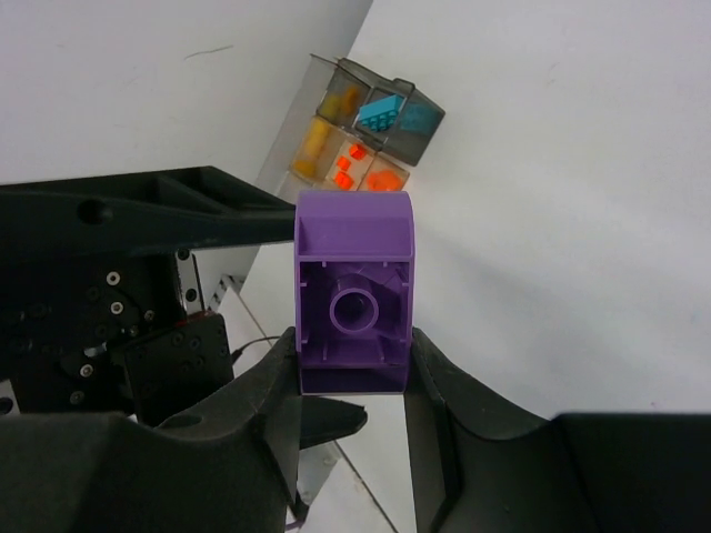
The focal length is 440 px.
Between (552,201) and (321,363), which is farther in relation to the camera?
(552,201)

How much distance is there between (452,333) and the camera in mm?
447

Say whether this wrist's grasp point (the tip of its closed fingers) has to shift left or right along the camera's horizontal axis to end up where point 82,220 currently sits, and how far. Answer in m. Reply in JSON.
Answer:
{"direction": "left", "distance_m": 0.085}

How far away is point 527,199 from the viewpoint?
16.32 inches

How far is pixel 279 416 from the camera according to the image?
0.09 metres

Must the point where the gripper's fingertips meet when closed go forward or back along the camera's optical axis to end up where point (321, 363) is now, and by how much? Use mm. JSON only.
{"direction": "back", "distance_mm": 23}

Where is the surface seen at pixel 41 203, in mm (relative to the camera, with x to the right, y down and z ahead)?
(-95, -20, 129)

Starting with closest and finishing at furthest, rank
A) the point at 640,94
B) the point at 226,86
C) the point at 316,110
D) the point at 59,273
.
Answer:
the point at 59,273 < the point at 640,94 < the point at 316,110 < the point at 226,86

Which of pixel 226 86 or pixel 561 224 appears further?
pixel 226 86

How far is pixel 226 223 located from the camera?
146 mm

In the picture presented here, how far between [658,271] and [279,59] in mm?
628

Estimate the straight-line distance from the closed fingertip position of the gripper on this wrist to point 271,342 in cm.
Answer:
54.8

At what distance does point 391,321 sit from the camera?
129mm

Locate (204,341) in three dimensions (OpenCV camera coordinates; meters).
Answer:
(-0.073, 0.033, 0.203)

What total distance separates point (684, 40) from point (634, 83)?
0.136 feet

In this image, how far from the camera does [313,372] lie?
0.13m

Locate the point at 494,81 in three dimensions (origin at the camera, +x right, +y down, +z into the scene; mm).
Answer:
(144, -202, 466)

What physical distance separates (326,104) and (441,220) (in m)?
0.24

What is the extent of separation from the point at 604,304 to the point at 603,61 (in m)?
0.22

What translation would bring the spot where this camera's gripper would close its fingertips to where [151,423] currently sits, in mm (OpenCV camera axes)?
(-87, 42, 35)

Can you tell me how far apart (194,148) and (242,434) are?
28.64 inches

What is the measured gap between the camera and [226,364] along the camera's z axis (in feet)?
0.70

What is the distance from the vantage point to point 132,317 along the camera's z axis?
176 mm

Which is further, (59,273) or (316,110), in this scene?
(316,110)

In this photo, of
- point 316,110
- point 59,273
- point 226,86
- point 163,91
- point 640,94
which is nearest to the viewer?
point 59,273

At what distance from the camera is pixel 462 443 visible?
62 millimetres

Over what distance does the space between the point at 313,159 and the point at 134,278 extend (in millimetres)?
490
